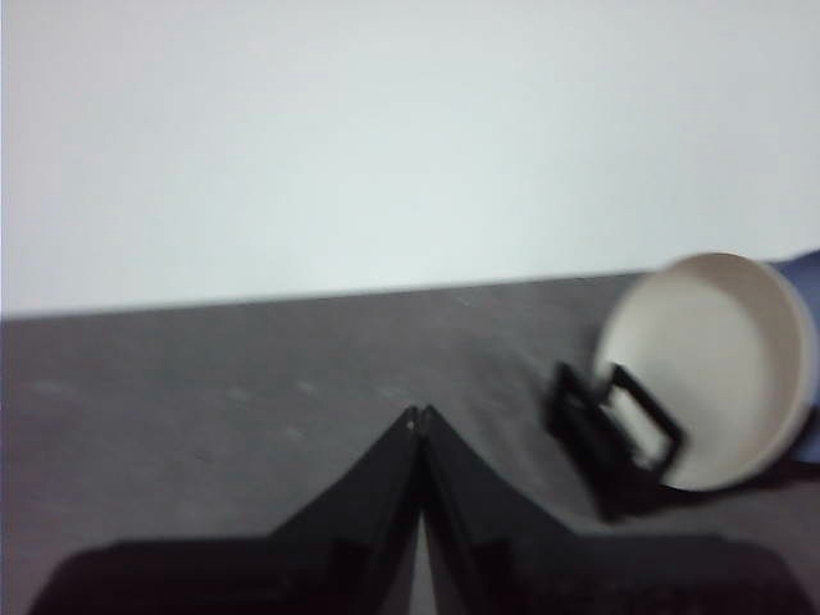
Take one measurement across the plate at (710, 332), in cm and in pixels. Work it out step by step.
Actual size ~ 18.6 cm
Edges: (657, 272), (776, 459)
Size in the image = sqrt((776 - 657)**2 + (459 - 272)**2) = 222 px
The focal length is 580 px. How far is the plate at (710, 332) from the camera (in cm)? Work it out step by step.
Depth = focal length * actual size / size in the image = 580 * 18.6 / 222 = 48.6 cm
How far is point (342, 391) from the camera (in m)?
0.591
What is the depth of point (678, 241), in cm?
86.3
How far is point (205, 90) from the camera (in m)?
0.604
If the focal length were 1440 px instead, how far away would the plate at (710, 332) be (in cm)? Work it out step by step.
Depth = focal length * actual size / size in the image = 1440 * 18.6 / 222 = 120.6 cm
